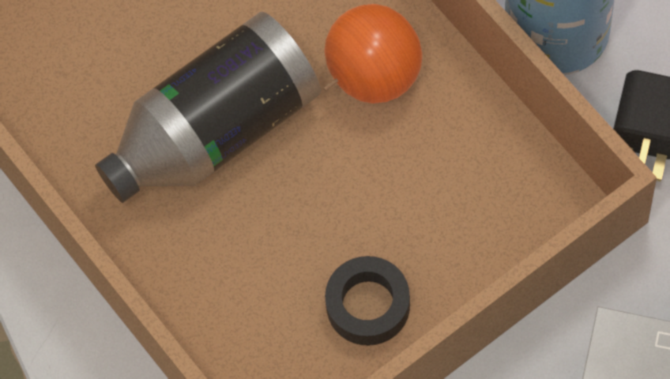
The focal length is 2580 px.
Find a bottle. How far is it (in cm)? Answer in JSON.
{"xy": [211, 110], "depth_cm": 160.6}
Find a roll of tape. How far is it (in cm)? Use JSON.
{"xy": [363, 274], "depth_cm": 161.3}
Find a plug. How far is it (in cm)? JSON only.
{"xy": [645, 117], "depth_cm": 162.8}
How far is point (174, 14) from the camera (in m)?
1.703
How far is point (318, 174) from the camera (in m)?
1.655
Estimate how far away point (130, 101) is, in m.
1.680
